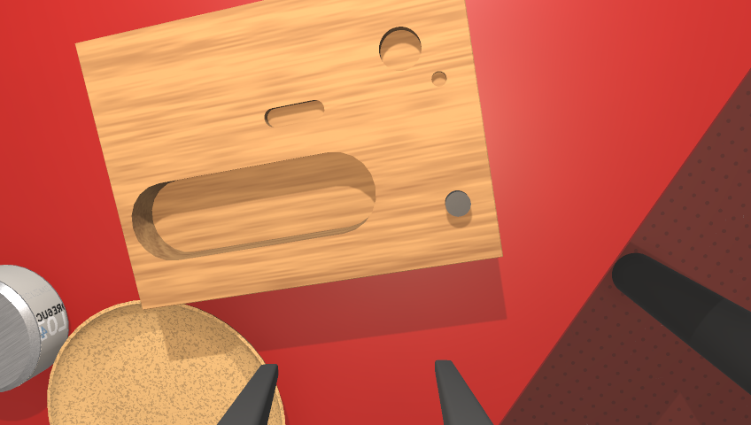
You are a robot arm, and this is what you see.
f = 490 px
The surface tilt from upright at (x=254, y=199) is 90 degrees.
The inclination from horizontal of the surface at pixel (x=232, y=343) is 26 degrees.
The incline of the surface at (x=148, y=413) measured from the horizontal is 0 degrees.
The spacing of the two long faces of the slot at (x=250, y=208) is 47 mm.
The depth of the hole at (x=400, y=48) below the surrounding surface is 9 mm.
